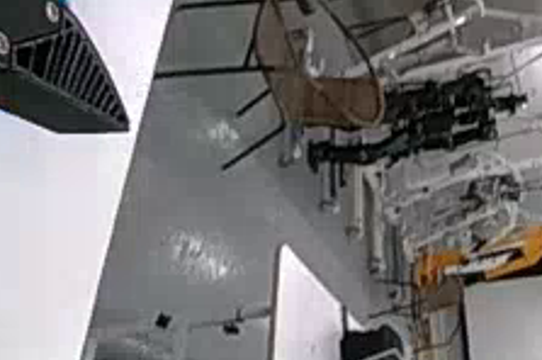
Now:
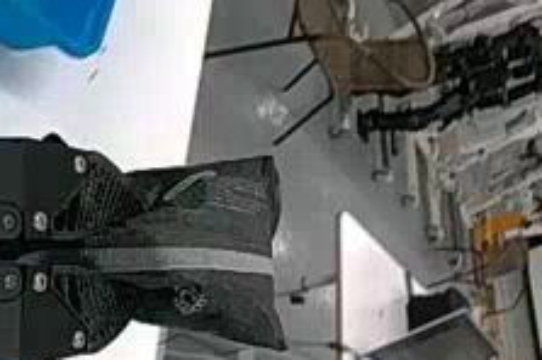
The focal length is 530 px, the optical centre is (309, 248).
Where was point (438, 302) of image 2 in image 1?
[371, 340]
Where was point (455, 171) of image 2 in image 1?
[400, 206]
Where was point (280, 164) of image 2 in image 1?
[227, 188]
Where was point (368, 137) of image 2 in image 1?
[317, 168]
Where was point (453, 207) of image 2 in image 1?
[396, 242]
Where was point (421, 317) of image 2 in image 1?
[353, 354]
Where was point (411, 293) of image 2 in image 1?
[346, 328]
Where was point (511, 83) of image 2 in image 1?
[456, 129]
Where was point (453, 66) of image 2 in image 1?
[403, 107]
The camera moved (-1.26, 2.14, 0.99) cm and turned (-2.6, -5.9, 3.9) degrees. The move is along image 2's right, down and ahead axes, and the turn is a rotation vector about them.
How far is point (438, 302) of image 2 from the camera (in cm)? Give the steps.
Match in image 1: (371, 340)
Lens distortion: small
With the camera's turn undone = (371, 340) rotated by (2.6, 5.9, -3.9) degrees = (432, 310)
Disparity in y = 310 - 302 = 8 px, too small to triangulate
Depth: about 140.3 cm
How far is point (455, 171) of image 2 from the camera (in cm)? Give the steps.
Match in image 1: (400, 206)
Lens distortion: small
With the camera's turn undone = (400, 206) rotated by (2.6, 5.9, -3.9) degrees = (454, 172)
Disparity in x = 454 - 455 = -1 px, too small to triangulate
Depth: about 503.8 cm
